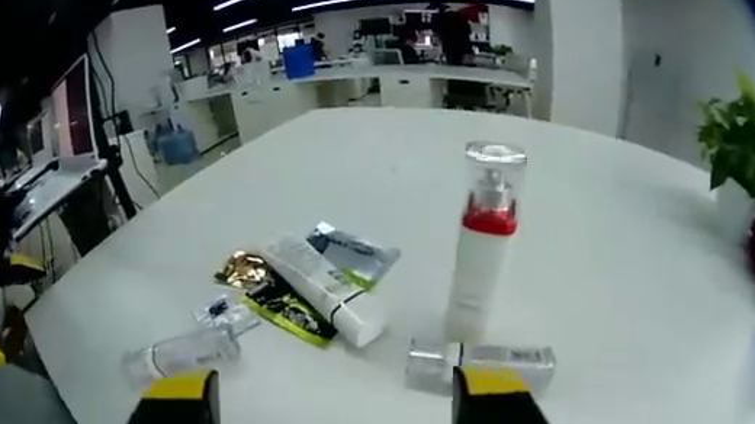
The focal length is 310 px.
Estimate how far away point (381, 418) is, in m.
0.195
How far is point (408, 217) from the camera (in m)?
0.414
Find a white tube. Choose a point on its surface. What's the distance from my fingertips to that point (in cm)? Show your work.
Where the fingertips would meet: pixel (359, 360), depth ≈ 12.8 cm
White tube: pixel (357, 317), depth ≈ 24.9 cm
Forward = object depth − fingertip depth = 24.9 − 12.8 = 12.1 cm
Right of the fingertips ≈ 0.9 cm
Down from the fingertips ≈ 1.3 cm
Total distance = √(forward² + right² + down²) = √(12.1² + 0.9² + 1.3²) = 12.2 cm
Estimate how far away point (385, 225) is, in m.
0.404
